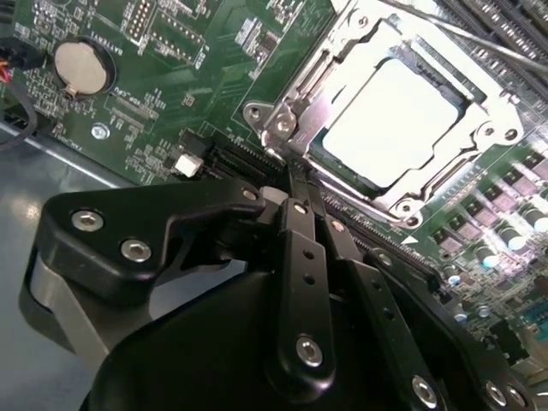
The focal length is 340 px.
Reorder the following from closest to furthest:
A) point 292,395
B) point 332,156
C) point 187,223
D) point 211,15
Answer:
point 292,395
point 187,223
point 211,15
point 332,156

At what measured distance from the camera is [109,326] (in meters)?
0.064

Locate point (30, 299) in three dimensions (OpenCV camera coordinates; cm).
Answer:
(-5.4, 2.1, 7.5)

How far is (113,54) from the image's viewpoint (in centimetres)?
13.4

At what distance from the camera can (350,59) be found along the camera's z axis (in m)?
0.124

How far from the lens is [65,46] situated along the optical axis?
0.418ft

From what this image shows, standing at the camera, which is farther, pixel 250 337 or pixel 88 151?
pixel 88 151

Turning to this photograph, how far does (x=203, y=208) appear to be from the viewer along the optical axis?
0.308 ft

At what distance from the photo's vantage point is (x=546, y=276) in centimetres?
18.3

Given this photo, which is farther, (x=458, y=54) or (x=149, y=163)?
(x=149, y=163)

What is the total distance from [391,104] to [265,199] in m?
0.061

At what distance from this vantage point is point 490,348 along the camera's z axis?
209mm

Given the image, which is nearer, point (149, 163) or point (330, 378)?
point (330, 378)

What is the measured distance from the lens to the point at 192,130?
0.487 feet

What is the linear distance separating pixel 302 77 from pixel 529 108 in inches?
3.68

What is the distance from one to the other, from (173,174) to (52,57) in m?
0.066

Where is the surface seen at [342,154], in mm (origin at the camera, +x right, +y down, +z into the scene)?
(30, -21, 143)

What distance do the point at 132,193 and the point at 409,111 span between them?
0.106 meters

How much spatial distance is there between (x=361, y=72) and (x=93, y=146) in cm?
12.1

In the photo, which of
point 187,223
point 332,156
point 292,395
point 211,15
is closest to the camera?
point 292,395

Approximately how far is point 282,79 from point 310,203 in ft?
0.167

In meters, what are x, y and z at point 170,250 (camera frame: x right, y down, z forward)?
(-0.027, 0.012, 0.091)

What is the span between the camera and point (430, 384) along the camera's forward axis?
0.067m
